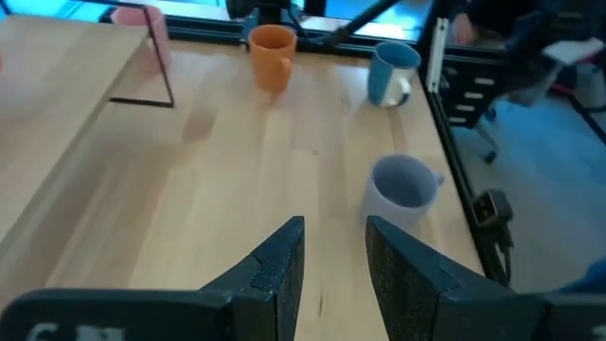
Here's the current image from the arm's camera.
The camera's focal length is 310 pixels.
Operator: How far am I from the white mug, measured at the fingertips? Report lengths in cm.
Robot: 36 centimeters
